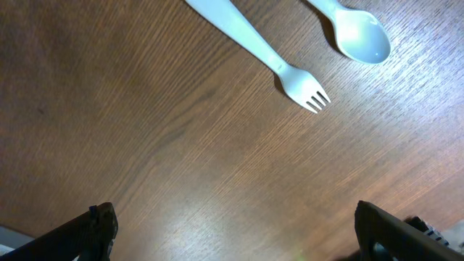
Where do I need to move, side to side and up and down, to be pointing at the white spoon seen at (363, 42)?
right by 10.7 cm, then up by 5.7 cm
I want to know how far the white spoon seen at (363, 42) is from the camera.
approx. 18.8 cm
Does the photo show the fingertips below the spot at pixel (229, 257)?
no
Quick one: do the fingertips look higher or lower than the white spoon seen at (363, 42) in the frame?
lower
